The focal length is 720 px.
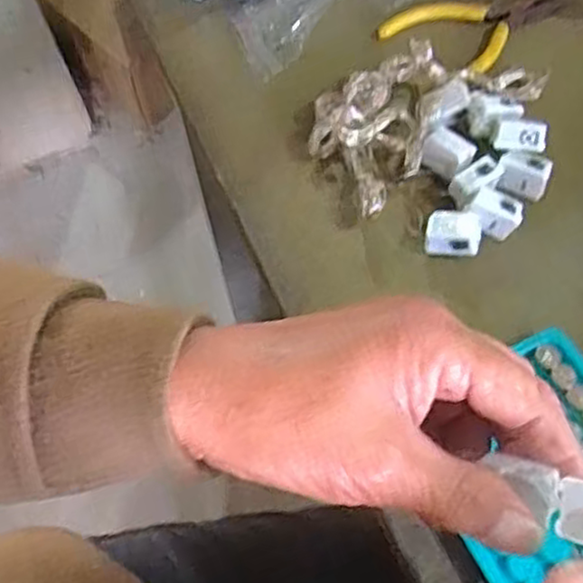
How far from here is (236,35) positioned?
44.7cm

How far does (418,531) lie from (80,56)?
118.9cm

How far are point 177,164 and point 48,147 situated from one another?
0.226m

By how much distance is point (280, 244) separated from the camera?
0.387 meters

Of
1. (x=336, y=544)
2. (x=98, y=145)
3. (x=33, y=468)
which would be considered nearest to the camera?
(x=33, y=468)

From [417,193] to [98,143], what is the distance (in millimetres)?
1012

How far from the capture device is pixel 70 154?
1.287 meters

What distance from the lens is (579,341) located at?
0.351 meters

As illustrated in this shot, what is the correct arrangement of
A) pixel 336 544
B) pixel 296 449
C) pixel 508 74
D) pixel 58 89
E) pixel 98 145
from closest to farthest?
pixel 296 449 < pixel 508 74 < pixel 336 544 < pixel 58 89 < pixel 98 145

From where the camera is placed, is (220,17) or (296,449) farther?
(220,17)

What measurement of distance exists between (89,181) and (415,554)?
44.51 inches

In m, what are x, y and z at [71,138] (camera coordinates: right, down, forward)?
(-0.386, -0.268, 1.260)

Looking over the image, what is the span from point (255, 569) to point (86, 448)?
0.266 meters

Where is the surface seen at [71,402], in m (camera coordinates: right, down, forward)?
(-0.069, 0.035, 0.224)

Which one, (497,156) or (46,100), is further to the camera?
(46,100)

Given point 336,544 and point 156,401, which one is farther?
point 336,544

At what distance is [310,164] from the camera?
0.405m

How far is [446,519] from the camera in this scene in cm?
22.1

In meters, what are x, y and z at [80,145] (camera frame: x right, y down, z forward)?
(-0.376, -0.259, 1.279)

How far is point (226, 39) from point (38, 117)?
2.749ft

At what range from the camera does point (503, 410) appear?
22.5 centimetres

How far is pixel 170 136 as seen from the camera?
4.163 feet

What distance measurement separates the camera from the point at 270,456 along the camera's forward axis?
0.214m
